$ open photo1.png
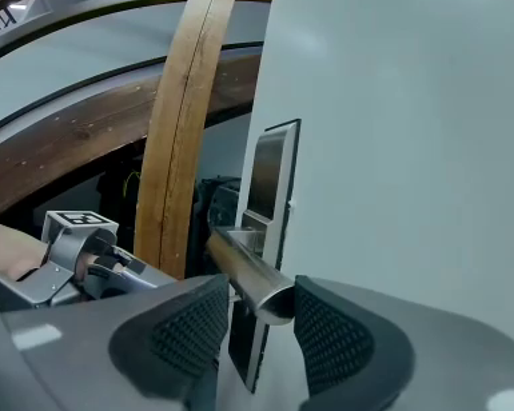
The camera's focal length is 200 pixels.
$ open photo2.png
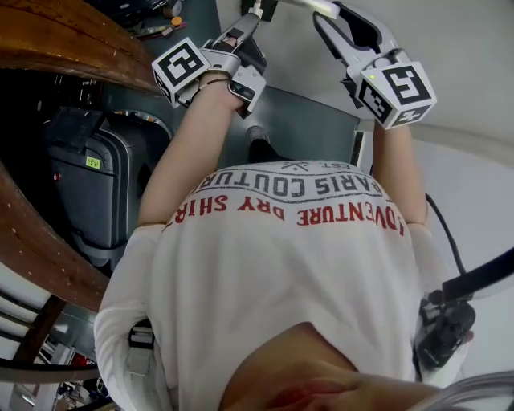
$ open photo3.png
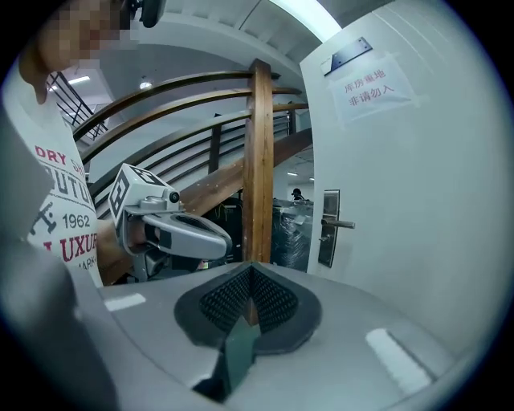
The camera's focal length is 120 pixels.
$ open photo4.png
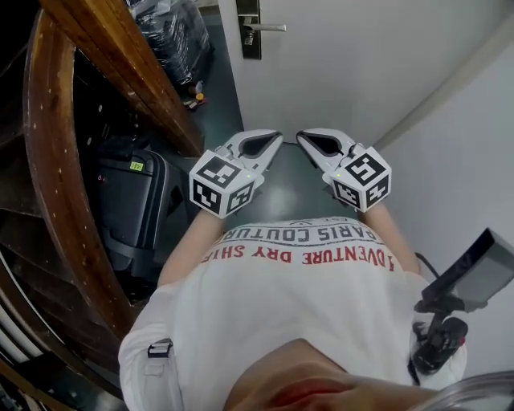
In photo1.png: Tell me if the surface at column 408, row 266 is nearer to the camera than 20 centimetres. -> yes
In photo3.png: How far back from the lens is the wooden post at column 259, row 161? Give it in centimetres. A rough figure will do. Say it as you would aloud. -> seventy-five centimetres
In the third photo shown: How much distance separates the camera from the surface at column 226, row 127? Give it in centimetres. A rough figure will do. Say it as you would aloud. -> two hundred five centimetres
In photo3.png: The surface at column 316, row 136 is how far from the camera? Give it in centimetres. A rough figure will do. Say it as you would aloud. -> fifty-one centimetres
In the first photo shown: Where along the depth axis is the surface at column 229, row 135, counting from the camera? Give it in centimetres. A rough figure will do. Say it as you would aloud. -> two hundred centimetres
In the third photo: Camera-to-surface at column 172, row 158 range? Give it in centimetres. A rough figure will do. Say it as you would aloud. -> one hundred sixty-nine centimetres
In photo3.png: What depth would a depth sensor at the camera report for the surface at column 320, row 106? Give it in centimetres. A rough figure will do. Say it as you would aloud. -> forty-six centimetres
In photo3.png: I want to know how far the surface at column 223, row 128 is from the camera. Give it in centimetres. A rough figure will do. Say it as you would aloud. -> two hundred two centimetres
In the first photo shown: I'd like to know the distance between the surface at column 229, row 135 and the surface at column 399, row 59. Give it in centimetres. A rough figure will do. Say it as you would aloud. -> two hundred five centimetres
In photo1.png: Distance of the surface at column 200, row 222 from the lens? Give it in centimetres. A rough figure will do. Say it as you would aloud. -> one hundred twenty-seven centimetres
